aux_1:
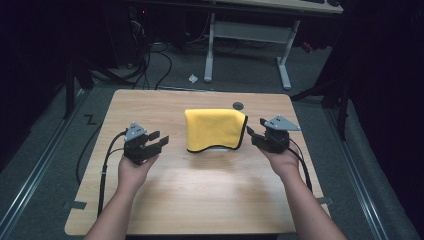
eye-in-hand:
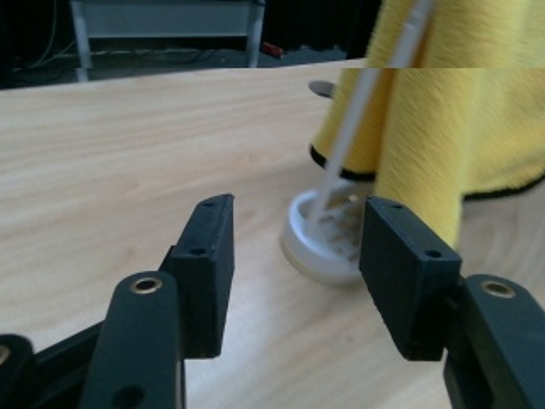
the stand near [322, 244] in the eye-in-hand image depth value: 24.8 centimeters
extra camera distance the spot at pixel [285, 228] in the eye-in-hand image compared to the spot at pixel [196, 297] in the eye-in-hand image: 18.1 centimeters
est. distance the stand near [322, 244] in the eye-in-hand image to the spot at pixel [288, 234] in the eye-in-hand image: 2.4 centimeters
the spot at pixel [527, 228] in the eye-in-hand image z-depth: 32.6 centimeters
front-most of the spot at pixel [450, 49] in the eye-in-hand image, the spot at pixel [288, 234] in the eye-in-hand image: the spot at pixel [450, 49] in the eye-in-hand image
